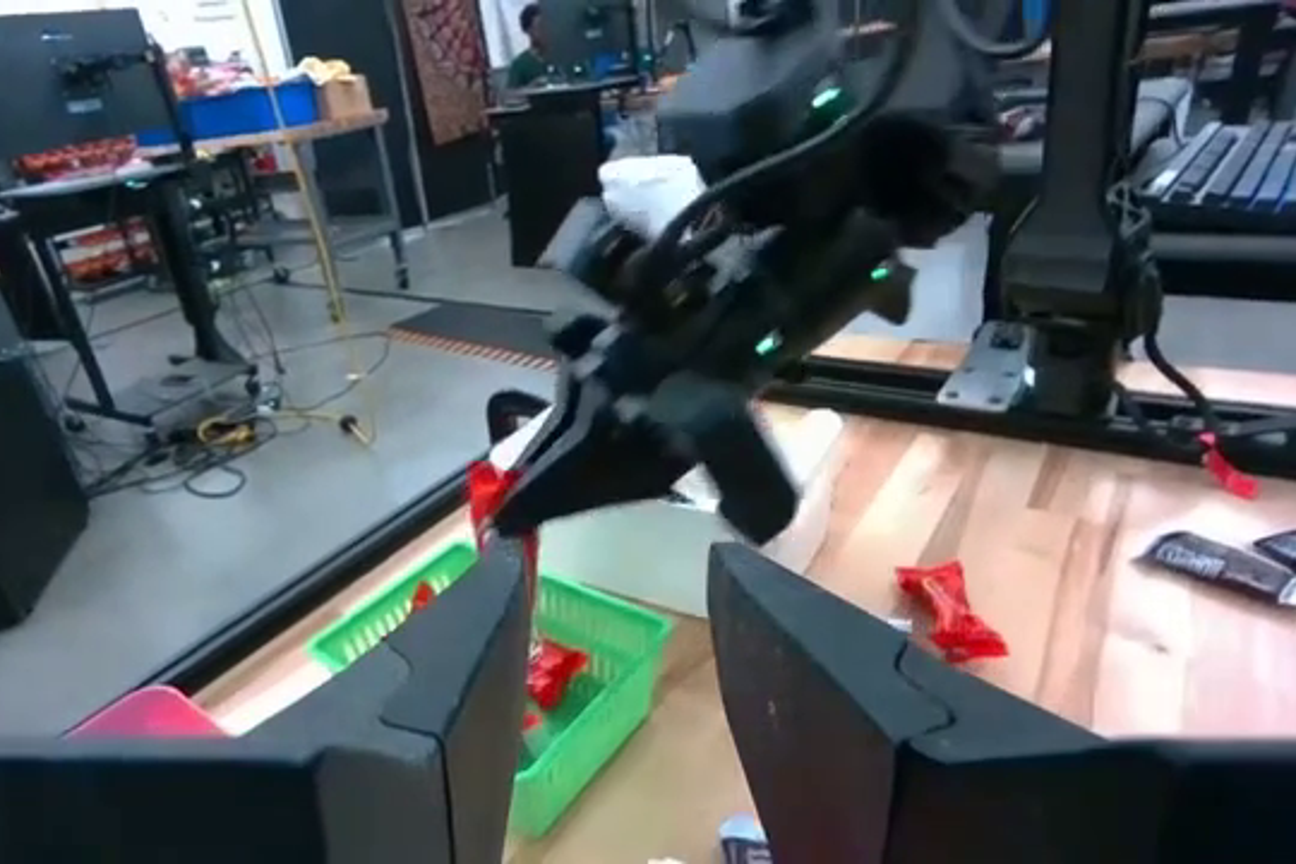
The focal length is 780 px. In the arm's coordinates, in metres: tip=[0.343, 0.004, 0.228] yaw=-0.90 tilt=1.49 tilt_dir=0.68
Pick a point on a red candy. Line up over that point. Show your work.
Red candy: pixel (966, 637)
Going straight down, the gripper lands: below the image
Offset right in the image ≈ 0.179 m
Offset up in the image ≈ 0.218 m
Image right, in the arm's axes = (cos(yaw), sin(yaw)) = (cos(-0.90), sin(-0.90)) = (0.622, -0.783)
Image up, in the arm's axes = (-sin(yaw), cos(yaw)) = (0.783, 0.622)
Move = offset right × image right + offset up × image up = 0.179 × (0.622, -0.783) + 0.218 × (0.783, 0.622) = (0.282, -0.005) m
New position = tip + move = (0.343, 0.004) + (0.282, -0.005) = (0.625, -0.001) m
Distance to move = √(0.282² + (-0.005)²) = 0.282 m
Lined up to begin with (within 0.02 m)? 0.282 ≥ 0.02, so no
